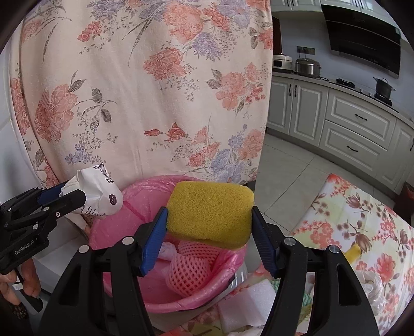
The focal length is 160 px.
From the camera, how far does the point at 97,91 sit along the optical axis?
211 mm

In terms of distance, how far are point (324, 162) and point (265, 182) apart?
77.0 centimetres

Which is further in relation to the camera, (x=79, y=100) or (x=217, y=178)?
(x=217, y=178)

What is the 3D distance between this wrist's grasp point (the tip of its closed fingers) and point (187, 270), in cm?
17.6

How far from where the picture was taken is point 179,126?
1.114ft

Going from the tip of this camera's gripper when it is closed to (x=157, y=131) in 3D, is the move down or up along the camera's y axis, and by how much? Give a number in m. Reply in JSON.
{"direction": "up", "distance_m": 0.120}

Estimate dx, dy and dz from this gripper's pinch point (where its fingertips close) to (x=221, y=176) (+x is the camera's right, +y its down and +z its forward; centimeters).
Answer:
(4.0, -2.1, 37.7)

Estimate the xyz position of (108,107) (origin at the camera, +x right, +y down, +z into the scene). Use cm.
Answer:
(-18.7, -11.9, 23.9)

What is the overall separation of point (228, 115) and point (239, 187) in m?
0.350

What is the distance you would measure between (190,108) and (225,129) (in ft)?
0.474

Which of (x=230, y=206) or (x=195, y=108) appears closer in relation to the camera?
(x=230, y=206)

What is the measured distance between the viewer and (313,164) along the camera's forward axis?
51.75 inches

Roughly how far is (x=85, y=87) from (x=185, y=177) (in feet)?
0.844

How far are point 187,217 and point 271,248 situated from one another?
2.44 inches

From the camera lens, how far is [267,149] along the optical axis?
62.84 inches

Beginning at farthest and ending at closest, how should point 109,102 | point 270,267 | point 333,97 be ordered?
point 333,97 > point 109,102 > point 270,267

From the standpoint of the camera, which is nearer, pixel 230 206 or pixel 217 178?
pixel 230 206

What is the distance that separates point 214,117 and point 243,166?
0.803ft

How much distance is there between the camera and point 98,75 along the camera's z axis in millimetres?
196

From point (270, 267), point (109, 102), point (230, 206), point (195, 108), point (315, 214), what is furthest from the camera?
point (195, 108)

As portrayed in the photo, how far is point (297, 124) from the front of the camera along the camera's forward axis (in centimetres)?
146.7

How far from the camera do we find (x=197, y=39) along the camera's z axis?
0.867 feet

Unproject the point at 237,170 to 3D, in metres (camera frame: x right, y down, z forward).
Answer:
(0.104, -0.001, 0.561)

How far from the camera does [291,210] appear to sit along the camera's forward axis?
38.50 inches

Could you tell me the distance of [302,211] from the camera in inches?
37.64

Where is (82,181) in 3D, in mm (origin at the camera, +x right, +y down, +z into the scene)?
(-142, 12, 140)

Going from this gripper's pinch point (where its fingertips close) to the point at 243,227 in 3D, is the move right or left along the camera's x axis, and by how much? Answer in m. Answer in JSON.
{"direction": "right", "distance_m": 0.023}
